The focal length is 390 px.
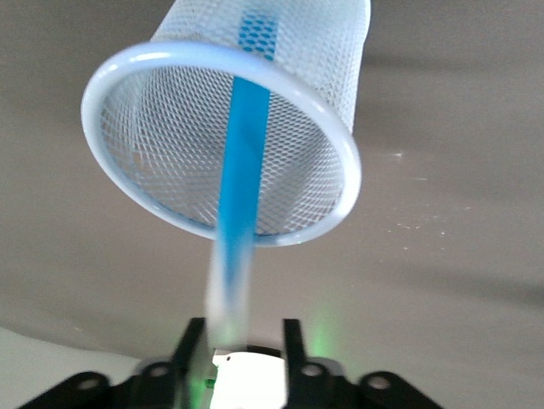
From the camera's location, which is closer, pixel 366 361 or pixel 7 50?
pixel 7 50

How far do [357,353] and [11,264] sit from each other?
489 millimetres

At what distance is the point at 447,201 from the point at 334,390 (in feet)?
0.610

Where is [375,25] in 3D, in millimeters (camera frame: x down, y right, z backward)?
(-82, 47, -178)

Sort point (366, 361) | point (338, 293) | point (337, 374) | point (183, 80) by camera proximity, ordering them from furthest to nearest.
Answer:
1. point (366, 361)
2. point (338, 293)
3. point (183, 80)
4. point (337, 374)

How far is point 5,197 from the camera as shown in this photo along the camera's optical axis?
37.2 centimetres

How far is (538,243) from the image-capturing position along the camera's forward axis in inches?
10.82

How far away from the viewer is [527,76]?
18.4cm

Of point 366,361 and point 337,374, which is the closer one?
point 337,374

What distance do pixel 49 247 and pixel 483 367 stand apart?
545 mm

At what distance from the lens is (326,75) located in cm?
10.3

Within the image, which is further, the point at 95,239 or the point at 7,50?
the point at 95,239

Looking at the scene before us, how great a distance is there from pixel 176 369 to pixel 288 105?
11.7cm

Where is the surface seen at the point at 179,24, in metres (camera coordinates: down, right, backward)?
(-0.048, -0.025, -0.104)

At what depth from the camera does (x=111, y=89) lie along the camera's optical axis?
0.105m

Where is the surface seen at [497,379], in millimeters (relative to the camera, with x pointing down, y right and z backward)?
(225, 290, -497)

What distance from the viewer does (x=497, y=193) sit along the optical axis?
0.806 ft

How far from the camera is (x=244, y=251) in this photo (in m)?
0.136

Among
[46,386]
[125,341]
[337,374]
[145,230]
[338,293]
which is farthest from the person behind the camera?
[46,386]

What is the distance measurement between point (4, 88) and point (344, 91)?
0.826 ft

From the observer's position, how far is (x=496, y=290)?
13.11 inches

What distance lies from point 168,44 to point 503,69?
0.164m

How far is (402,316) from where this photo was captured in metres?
0.406
